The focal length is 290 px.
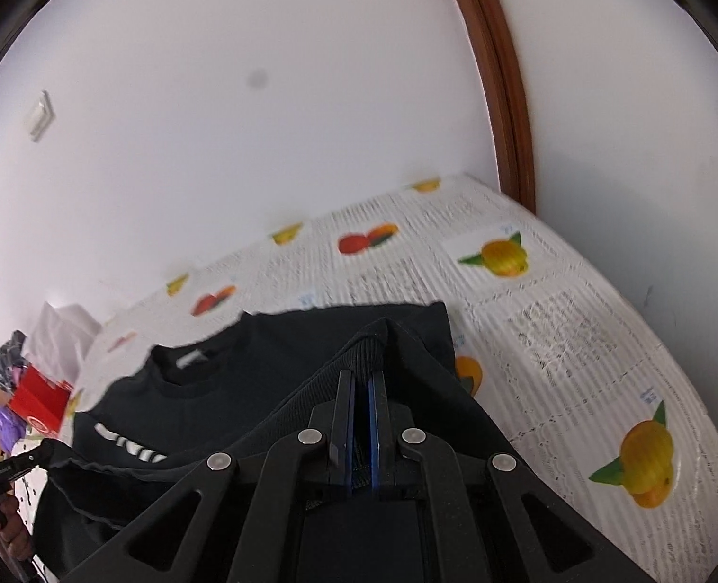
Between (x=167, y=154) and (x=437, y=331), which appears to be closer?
(x=437, y=331)

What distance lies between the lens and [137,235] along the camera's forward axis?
439mm

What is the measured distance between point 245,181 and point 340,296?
11.01 inches

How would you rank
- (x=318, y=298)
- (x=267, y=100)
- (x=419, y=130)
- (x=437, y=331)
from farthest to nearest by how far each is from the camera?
(x=419, y=130)
(x=267, y=100)
(x=318, y=298)
(x=437, y=331)

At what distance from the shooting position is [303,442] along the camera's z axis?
7.3cm

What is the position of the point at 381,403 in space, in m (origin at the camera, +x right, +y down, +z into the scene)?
(0.008, 0.037, 0.091)

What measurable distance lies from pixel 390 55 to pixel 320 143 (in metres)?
0.186

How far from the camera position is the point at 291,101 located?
0.370 meters

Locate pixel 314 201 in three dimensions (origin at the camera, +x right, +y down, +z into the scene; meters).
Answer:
(-0.075, -0.151, 0.474)

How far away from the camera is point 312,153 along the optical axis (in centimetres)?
42.6

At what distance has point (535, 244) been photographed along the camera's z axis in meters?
0.278

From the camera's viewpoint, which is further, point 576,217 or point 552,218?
point 552,218

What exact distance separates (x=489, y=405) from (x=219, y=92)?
20.29 inches

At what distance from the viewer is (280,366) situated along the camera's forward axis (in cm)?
24.5

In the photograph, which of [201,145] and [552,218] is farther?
[552,218]

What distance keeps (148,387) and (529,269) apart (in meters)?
0.436

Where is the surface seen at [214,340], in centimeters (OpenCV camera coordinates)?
(-16.3, 5.4, 29.8)

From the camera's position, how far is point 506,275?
0.851 ft

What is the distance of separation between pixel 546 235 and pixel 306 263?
0.996 feet

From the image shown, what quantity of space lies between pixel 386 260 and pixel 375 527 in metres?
0.271

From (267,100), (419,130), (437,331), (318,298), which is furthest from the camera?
(419,130)

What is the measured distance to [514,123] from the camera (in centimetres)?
38.3

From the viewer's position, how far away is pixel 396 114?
0.404 meters
